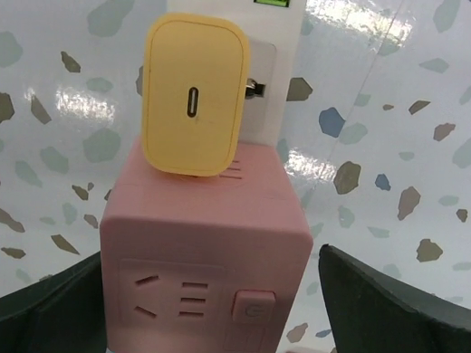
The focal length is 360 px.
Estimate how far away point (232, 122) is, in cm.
9.9
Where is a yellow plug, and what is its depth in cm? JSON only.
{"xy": [197, 62], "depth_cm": 9.1}
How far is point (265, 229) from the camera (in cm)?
9.3
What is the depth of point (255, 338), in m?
0.11
